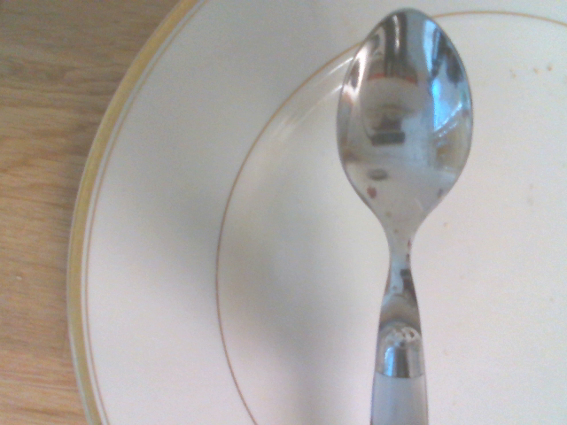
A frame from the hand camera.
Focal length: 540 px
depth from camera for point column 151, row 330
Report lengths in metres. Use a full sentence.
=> Point column 151, row 330 lies at roughly 0.162 m from the camera.
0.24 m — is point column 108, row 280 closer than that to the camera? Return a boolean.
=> true
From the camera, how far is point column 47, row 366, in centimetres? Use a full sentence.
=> From the lens, point column 47, row 366 is about 17.7 cm away.
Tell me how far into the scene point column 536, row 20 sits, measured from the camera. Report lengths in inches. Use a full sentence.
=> From the viewpoint of this photo, point column 536, row 20 is 6.8 in away.
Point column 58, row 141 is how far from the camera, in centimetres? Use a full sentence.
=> Along the camera's viewing axis, point column 58, row 141 is 17.9 cm out.
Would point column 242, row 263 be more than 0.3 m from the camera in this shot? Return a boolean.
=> false
